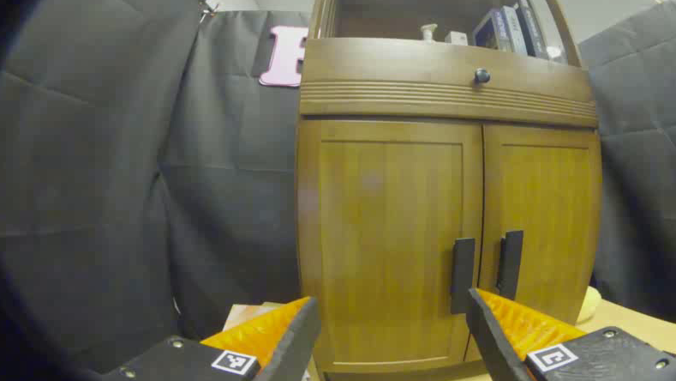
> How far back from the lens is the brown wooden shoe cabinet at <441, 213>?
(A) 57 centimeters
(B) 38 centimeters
B
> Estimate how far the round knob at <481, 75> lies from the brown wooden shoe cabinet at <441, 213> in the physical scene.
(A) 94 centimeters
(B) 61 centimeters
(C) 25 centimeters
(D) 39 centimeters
C
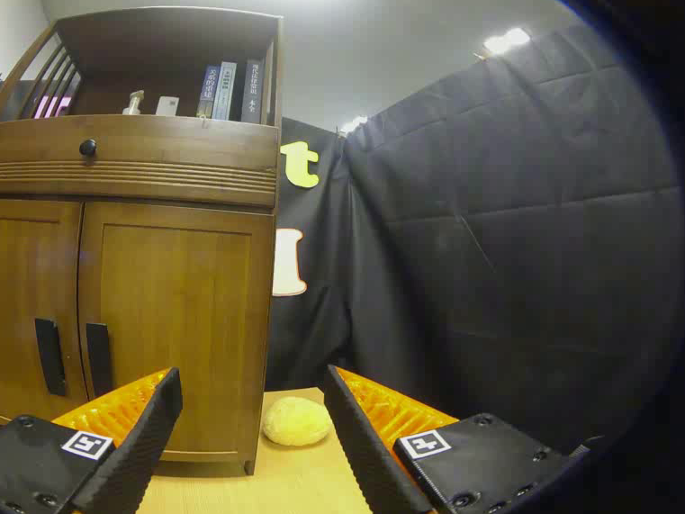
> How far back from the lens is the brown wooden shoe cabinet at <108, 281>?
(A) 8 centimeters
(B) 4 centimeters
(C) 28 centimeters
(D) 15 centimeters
C
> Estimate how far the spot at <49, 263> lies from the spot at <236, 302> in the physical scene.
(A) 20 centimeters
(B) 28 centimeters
B
